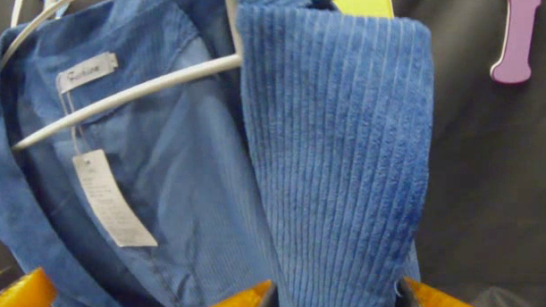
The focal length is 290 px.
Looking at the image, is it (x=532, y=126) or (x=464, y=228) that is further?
(x=464, y=228)

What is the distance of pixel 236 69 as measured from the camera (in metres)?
0.140

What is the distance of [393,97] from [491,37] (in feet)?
1.962

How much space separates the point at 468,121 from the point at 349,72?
60.8 centimetres

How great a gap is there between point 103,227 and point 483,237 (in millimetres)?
922

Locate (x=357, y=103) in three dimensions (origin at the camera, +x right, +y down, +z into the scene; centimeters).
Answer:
(2.4, -1.7, 8.0)

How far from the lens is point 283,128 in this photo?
0.100m

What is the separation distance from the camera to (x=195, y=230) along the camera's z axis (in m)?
0.197

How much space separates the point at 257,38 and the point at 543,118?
0.759 metres

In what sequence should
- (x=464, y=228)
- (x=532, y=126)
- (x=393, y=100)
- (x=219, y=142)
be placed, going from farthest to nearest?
(x=464, y=228) → (x=532, y=126) → (x=219, y=142) → (x=393, y=100)

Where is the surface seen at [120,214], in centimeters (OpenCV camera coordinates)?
(-11.3, 4.6, 18.2)

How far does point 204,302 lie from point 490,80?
2.215 ft

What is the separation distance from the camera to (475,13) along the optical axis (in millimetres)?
410

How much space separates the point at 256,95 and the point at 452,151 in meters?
0.626

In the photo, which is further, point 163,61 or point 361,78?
point 163,61

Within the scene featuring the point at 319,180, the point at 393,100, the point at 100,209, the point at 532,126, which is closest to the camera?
the point at 393,100

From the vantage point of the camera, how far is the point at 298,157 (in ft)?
0.329

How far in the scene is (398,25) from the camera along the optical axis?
0.224 ft

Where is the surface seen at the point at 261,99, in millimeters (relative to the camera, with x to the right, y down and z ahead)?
(-5, -22, 100)

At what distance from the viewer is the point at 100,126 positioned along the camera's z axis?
6.41 inches

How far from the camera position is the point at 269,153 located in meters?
0.108

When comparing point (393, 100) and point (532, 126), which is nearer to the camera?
point (393, 100)

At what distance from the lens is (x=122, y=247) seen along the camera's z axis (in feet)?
0.677
